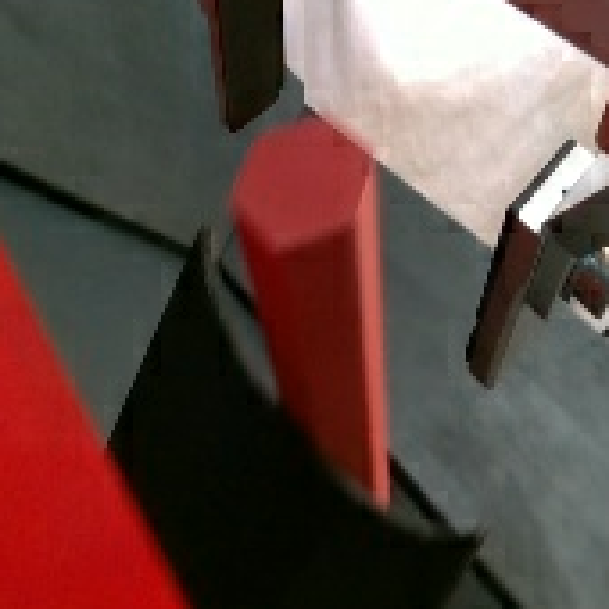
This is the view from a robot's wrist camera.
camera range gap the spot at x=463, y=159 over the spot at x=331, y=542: 47.1 centimeters.
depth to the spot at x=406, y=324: 45.4 centimeters.
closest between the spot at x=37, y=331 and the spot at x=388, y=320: The spot at x=37, y=331.
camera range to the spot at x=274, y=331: 14.4 centimeters.
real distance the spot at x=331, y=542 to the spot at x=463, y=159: 52.9 centimeters.
